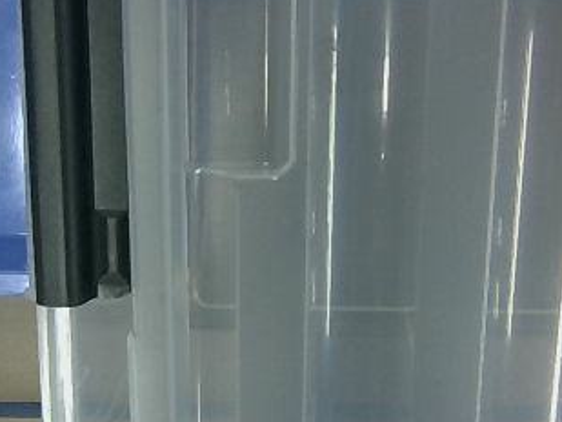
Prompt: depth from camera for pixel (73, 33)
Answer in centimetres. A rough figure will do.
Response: about 26 cm

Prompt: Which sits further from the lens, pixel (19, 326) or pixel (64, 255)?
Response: pixel (19, 326)

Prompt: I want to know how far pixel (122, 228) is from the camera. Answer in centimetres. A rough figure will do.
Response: about 29 cm

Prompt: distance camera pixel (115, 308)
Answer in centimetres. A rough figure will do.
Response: about 30 cm

